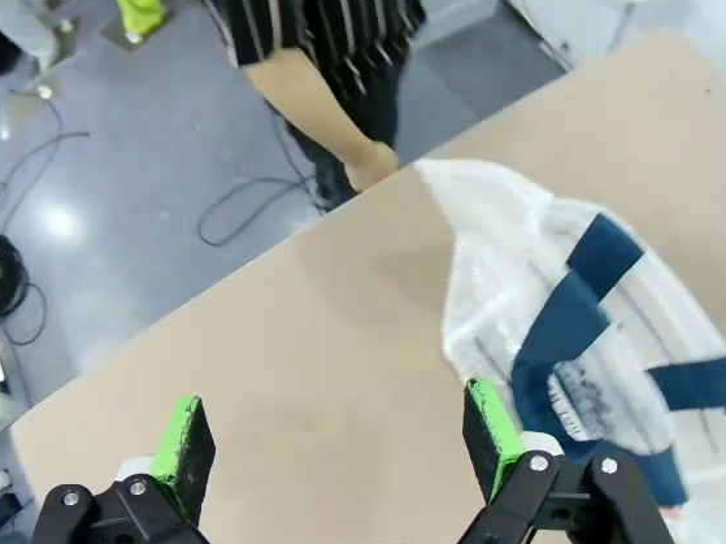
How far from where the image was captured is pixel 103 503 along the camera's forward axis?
8.5cm

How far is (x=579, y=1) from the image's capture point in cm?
142.0

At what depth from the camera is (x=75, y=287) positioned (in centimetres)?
151.9

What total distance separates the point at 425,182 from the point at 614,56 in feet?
1.252

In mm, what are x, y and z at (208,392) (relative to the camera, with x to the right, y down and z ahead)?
(-168, 131, 482)

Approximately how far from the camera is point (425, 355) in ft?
1.570

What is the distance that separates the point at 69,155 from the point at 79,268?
564mm

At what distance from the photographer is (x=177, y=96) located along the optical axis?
5.770 ft

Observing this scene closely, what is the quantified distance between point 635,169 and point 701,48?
1078 mm

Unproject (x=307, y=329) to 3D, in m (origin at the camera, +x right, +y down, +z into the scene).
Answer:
(-0.059, 0.061, 0.496)

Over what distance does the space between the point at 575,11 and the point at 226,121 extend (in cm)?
140.9

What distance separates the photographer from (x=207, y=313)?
51.0 centimetres

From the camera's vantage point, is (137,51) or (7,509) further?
(137,51)

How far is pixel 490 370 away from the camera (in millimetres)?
460

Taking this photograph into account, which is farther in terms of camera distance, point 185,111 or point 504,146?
point 185,111

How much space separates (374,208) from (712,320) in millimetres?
438

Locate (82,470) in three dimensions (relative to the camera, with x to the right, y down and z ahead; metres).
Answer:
(-0.337, 0.239, 0.461)

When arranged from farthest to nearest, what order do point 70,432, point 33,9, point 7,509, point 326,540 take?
point 33,9 > point 7,509 > point 70,432 > point 326,540

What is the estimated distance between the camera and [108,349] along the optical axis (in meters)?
1.432

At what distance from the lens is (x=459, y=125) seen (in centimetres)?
160.5

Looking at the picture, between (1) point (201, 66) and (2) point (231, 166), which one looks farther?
(1) point (201, 66)

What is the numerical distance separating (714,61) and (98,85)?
247.3cm

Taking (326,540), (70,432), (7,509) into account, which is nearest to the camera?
(326,540)
